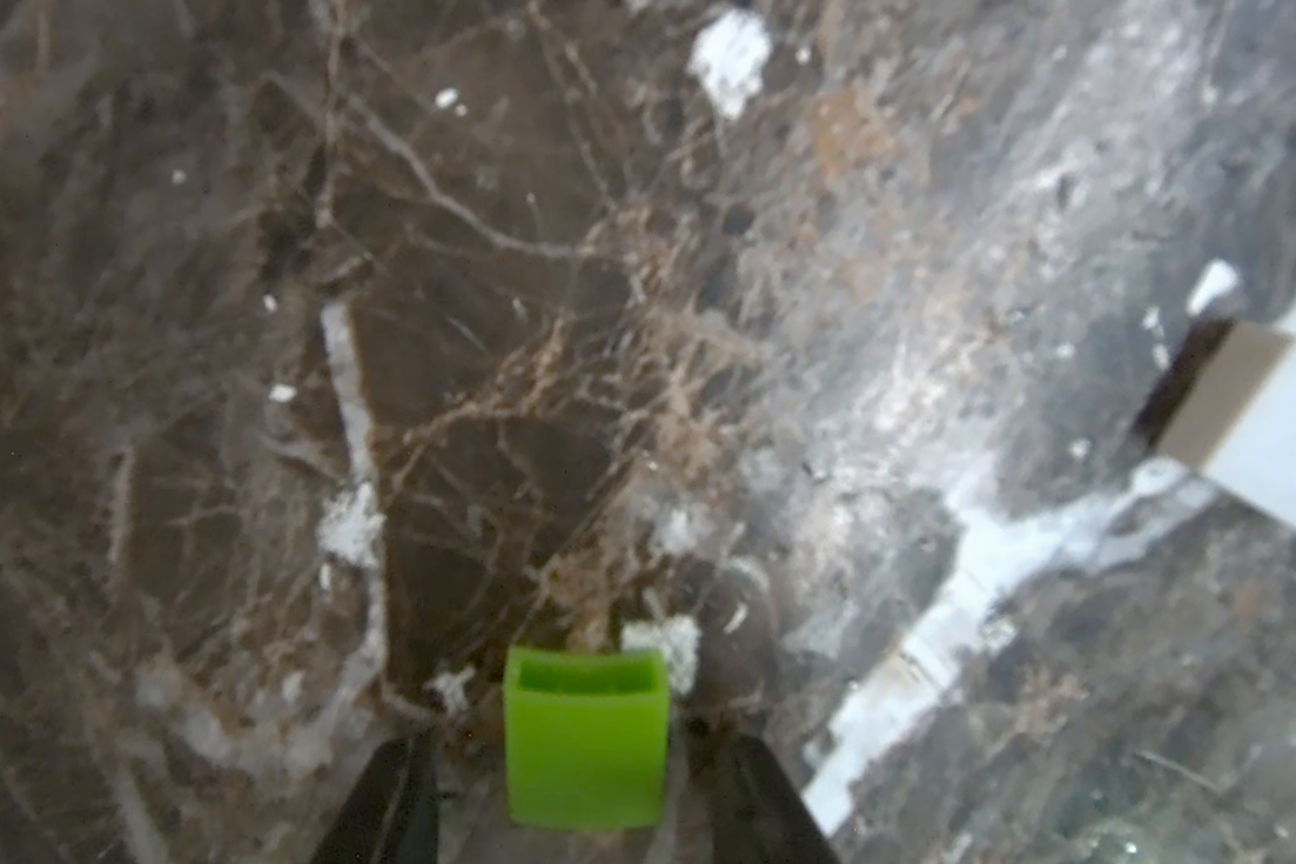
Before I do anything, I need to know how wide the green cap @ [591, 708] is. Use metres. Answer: About 0.02 m
